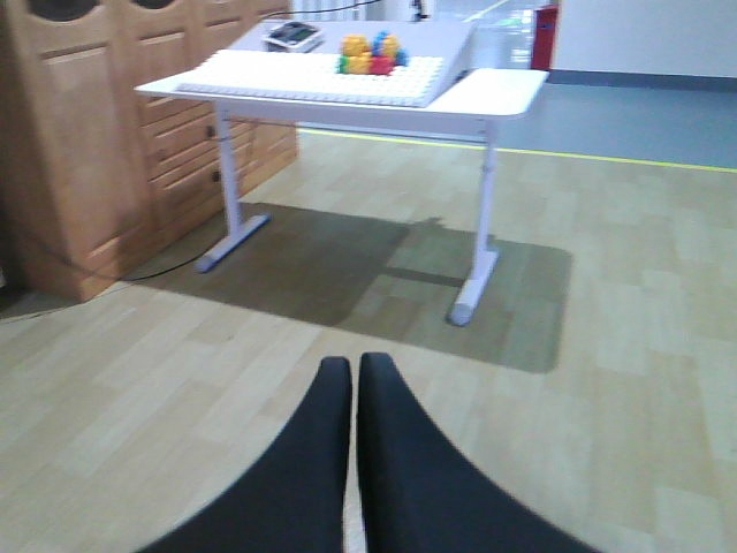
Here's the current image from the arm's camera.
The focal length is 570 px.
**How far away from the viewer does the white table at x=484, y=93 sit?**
Estimated at 60.7 in.

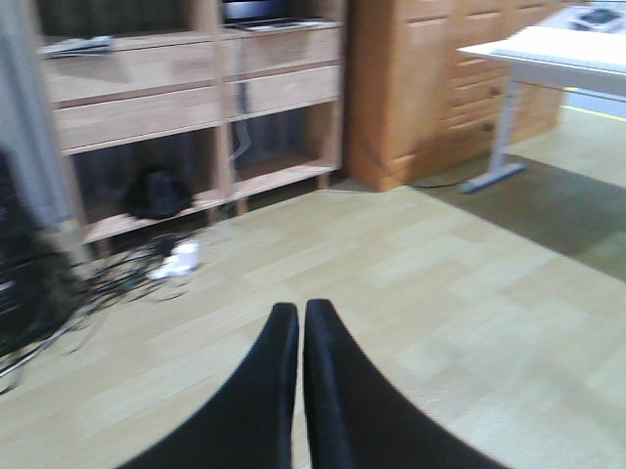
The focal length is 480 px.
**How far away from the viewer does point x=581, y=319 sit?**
Estimated at 58.6 in.

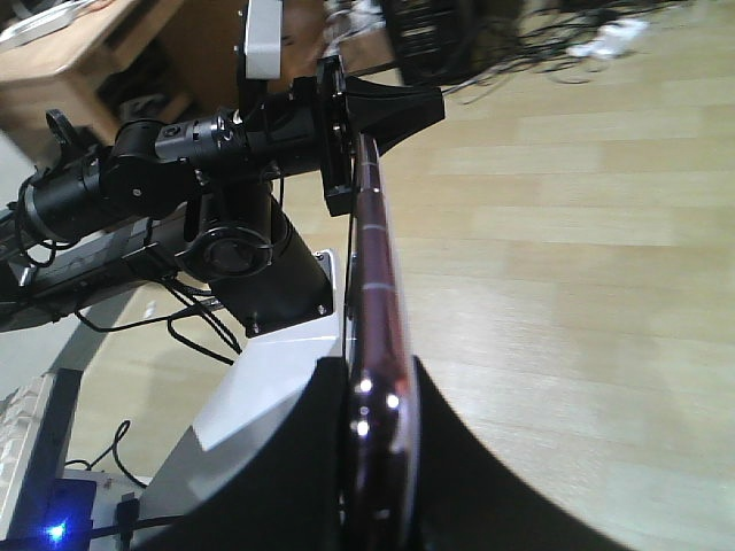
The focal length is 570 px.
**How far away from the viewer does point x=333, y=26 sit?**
Estimated at 89.6 in.

